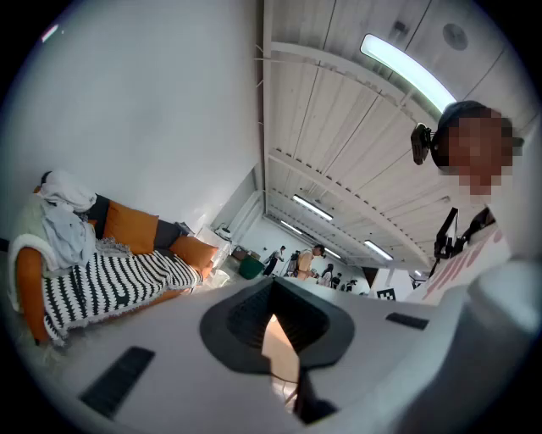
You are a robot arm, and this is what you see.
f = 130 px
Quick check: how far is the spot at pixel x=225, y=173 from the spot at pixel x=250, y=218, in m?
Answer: 3.19 meters
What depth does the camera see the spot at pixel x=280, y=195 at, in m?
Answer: 4.31 meters
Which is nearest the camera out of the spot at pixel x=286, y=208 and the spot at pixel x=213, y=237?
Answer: the spot at pixel x=213, y=237
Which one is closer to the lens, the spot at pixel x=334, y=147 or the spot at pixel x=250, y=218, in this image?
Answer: the spot at pixel x=334, y=147
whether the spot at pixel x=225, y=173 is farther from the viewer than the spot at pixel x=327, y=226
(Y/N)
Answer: N
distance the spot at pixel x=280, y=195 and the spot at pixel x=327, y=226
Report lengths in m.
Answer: 1.94 meters
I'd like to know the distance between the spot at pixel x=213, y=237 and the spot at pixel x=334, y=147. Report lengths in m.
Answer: 2.45 meters
